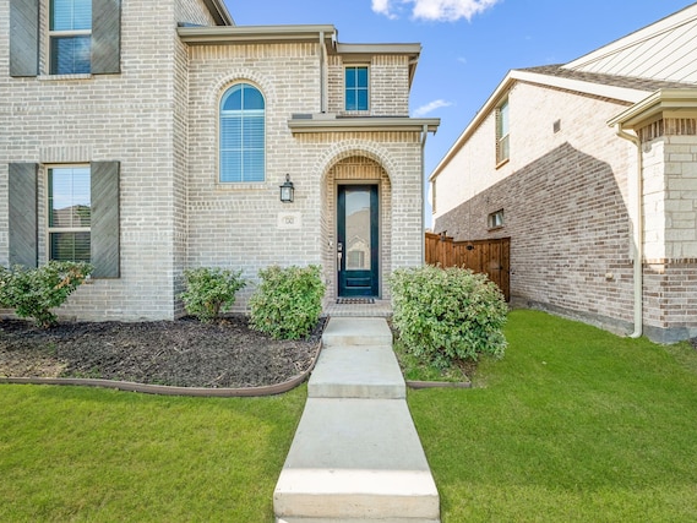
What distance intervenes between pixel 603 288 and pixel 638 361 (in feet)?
5.57

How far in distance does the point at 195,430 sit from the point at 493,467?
7.98 ft

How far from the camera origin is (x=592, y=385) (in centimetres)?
385

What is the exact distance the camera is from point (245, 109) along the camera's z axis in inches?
258

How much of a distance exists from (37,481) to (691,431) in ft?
17.0

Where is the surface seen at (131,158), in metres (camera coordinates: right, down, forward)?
(-3.74, -1.78, 6.03)

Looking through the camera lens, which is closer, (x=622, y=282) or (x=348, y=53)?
(x=622, y=282)

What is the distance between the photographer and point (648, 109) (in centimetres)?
473

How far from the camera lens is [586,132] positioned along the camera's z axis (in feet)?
20.7

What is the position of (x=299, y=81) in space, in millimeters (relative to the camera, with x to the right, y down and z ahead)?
(-905, -3375, 6415)

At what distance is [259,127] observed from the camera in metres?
6.51

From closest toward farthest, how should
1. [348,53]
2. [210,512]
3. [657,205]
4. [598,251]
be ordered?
1. [210,512]
2. [657,205]
3. [598,251]
4. [348,53]

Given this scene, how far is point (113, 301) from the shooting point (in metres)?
6.05

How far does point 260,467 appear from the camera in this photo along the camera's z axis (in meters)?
2.52

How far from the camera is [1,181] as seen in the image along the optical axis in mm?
6145

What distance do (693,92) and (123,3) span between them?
8.96m

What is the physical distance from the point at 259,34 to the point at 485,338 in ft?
21.0

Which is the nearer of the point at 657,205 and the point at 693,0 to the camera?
the point at 657,205

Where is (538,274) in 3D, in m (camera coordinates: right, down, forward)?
(4.45, 0.31, 7.82)

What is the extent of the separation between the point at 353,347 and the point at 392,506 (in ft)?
8.74

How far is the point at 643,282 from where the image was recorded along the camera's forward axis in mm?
4983

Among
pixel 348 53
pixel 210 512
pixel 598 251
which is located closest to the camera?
pixel 210 512

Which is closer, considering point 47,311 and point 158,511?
point 158,511
